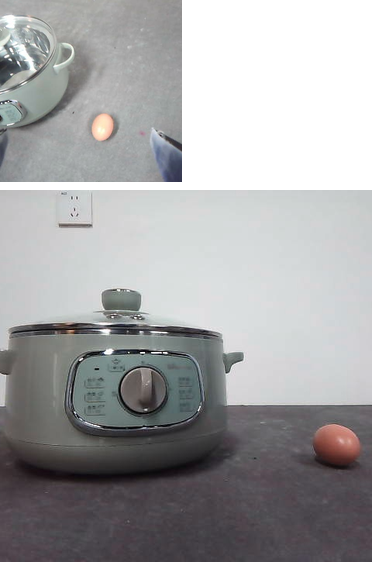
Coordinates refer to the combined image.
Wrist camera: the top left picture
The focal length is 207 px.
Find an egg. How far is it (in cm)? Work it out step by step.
Position in the image: (102, 126)
Endpoints: (102, 113), (102, 140)
Size in the image = 140 - 113 = 27 px
Physical size: about 5.5 cm
Depth = focal length * physical size / size in the image = 207 * 5.5 / 27 = 42.2 cm
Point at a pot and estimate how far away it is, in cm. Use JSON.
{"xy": [41, 97], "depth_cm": 42.1}
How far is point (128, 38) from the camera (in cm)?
60.2
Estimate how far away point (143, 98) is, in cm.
47.7
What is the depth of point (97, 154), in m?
0.415
